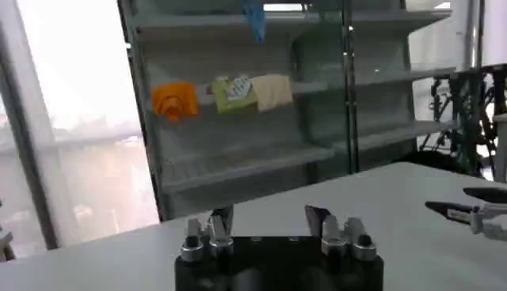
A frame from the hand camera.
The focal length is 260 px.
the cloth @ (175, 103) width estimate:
18.6 centimeters
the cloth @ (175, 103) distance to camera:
110.2 centimeters
